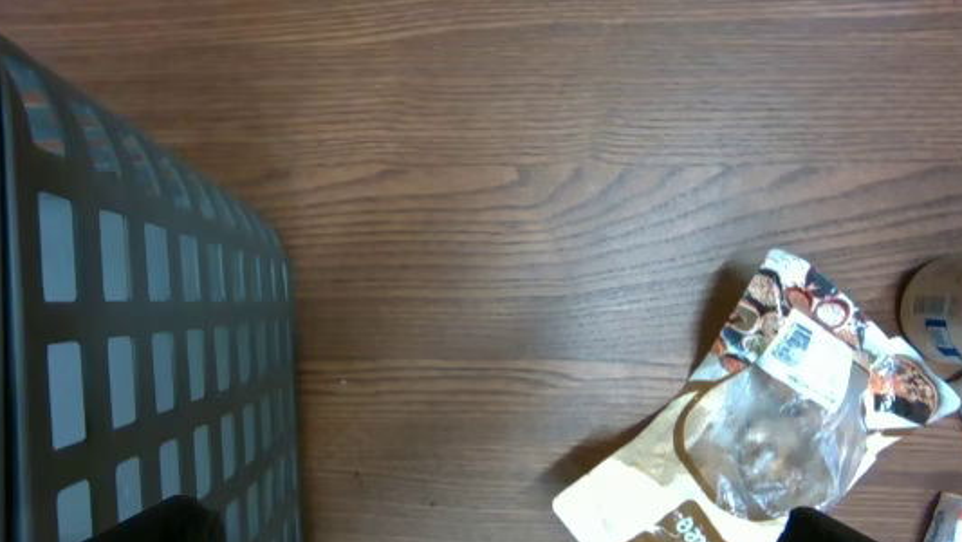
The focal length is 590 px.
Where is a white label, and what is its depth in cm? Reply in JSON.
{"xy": [805, 358], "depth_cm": 32.0}
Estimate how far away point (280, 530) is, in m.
0.308
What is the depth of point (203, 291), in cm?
22.0
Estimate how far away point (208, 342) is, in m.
0.223
